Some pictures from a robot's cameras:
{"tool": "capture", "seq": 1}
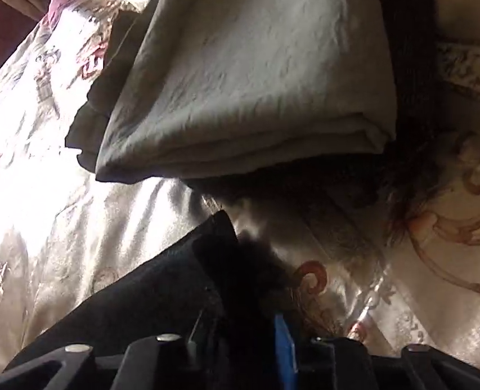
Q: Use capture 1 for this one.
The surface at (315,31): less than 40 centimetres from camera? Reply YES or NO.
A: YES
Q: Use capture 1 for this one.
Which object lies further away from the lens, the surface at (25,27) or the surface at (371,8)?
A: The surface at (25,27)
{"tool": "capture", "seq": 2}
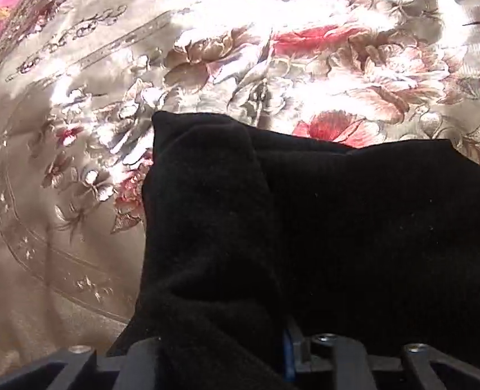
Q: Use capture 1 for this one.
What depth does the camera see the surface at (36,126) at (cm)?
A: 61.5 centimetres
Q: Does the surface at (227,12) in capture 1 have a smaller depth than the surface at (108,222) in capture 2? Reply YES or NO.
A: YES
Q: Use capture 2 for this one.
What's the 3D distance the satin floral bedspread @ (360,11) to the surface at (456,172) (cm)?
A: 24.8 centimetres
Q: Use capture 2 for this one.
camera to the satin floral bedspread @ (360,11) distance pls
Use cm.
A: 36.7 centimetres
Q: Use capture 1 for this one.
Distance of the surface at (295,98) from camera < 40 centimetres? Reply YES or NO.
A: YES
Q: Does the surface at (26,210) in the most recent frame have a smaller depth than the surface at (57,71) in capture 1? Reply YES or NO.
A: YES
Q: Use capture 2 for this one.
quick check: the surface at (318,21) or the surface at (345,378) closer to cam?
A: The surface at (345,378)
